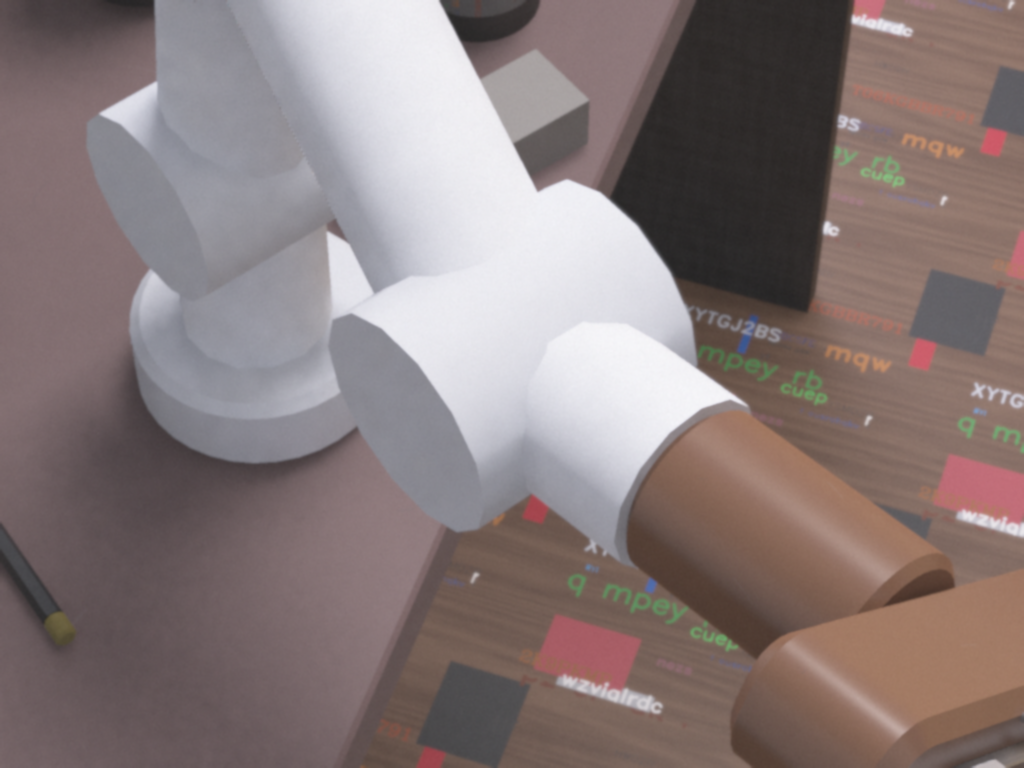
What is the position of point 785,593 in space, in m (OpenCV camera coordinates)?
(0.071, 0.054, 0.741)

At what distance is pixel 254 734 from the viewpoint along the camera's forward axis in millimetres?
988

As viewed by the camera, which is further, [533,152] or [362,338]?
[533,152]

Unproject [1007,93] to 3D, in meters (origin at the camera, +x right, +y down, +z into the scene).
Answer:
(0.349, -0.205, 2.017)

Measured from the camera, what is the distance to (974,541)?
5.863 feet

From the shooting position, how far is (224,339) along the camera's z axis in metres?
1.030

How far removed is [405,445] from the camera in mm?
820

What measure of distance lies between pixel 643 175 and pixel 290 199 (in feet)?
2.949

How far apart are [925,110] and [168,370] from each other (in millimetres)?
1069

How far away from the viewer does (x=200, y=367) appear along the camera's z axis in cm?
104.1

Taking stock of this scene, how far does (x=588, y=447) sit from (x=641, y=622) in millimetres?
984

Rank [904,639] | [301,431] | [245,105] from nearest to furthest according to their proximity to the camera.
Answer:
[904,639] < [245,105] < [301,431]

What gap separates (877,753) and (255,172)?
1.198 feet

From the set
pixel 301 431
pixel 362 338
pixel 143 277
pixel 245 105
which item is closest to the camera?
pixel 362 338

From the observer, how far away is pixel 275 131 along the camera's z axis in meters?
0.936

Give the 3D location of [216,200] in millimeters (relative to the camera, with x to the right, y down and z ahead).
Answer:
(-98, -61, 948)

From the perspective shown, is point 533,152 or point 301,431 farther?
point 533,152

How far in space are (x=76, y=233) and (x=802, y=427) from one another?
2.640 ft

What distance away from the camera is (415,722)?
5.604 ft

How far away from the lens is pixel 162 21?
906 millimetres

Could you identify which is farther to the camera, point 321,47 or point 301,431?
point 301,431

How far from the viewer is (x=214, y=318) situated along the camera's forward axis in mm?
1022

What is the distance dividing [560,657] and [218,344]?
0.737m
